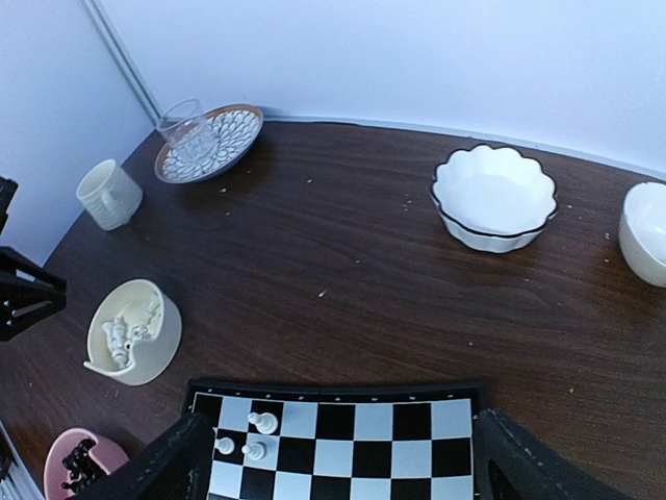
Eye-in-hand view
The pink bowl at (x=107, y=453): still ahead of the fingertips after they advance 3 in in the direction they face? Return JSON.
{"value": true}

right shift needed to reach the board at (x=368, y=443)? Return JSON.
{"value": true}

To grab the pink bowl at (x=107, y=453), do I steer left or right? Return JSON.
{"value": "left"}

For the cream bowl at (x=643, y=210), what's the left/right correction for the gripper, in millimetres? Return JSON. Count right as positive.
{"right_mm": 335}

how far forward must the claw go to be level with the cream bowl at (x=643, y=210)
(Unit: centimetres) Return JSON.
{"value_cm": 21.8}

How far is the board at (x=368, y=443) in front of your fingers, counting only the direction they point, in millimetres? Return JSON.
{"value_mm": 108}

